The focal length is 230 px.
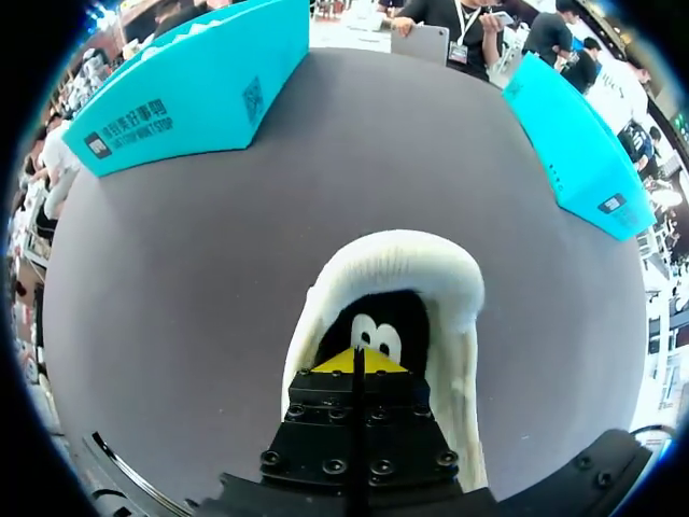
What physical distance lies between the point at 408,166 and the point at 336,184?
0.075 meters

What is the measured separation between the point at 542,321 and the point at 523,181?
0.180 meters

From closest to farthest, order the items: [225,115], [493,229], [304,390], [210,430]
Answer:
[304,390]
[210,430]
[225,115]
[493,229]

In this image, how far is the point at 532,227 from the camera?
8.17 inches

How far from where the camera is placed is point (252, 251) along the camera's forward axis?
0.165m

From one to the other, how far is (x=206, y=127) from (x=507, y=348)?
0.356 metres

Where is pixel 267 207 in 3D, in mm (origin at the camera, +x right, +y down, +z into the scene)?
(-78, -49, 177)

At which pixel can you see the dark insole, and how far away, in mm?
[377,329], 116 mm

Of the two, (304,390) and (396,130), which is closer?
(304,390)

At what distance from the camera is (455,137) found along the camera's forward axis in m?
0.231

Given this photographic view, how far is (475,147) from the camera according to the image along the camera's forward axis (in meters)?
0.231

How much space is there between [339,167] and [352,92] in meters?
0.144

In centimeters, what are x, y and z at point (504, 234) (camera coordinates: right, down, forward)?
(14.8, -3.2, 19.8)

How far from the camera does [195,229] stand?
0.163m

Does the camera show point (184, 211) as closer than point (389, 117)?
Yes

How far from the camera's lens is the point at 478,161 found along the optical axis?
224mm

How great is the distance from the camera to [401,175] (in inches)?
7.89

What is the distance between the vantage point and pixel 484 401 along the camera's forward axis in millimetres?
151
